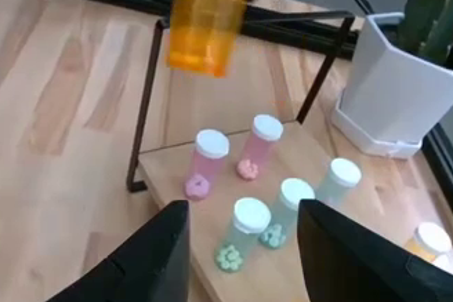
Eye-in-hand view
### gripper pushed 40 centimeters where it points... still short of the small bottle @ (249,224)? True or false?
False

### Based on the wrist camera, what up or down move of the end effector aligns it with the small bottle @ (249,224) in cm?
down: 9.7

